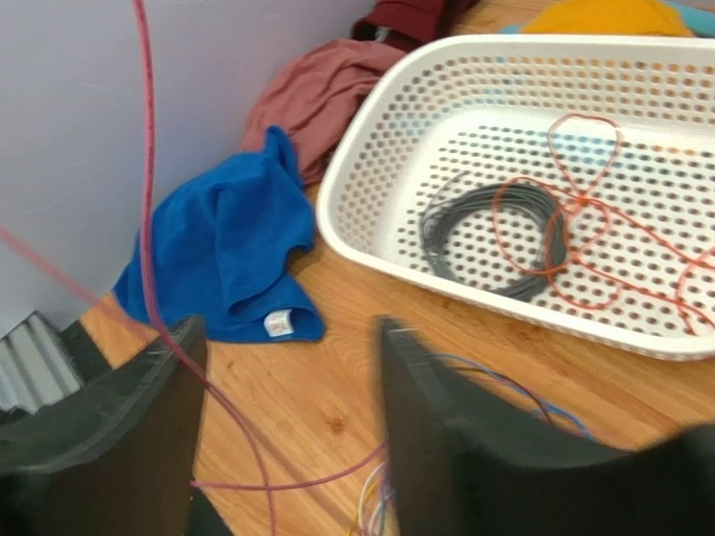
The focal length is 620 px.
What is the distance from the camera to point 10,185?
0.628m

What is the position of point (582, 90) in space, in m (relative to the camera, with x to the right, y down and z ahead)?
(0.191, -0.153, 0.551)

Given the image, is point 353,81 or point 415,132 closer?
point 415,132

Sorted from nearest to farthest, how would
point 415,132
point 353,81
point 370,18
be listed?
point 415,132 → point 353,81 → point 370,18

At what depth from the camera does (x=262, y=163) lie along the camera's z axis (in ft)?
2.204

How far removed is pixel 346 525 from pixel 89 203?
0.475 metres

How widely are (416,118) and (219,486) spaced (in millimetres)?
389

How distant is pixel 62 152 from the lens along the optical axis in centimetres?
65.2

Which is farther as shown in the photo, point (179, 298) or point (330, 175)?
point (179, 298)

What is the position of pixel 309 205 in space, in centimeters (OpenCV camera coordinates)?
(-5.2, -6.6, 64.9)

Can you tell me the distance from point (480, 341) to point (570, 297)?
78 millimetres

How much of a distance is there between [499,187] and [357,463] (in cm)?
27.3

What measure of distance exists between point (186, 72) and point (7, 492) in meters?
0.731

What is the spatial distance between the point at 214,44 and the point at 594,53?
1.397 ft

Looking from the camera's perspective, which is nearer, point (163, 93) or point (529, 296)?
point (529, 296)

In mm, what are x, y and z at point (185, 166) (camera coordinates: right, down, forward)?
(-220, -130, 766)

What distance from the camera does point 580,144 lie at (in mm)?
568

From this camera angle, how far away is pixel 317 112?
71.4 cm

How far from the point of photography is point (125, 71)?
661mm

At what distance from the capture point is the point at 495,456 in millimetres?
68

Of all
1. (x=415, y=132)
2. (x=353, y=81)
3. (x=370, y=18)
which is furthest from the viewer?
(x=370, y=18)

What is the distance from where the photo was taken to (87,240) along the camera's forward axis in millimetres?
718

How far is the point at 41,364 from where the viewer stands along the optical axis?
65.7cm
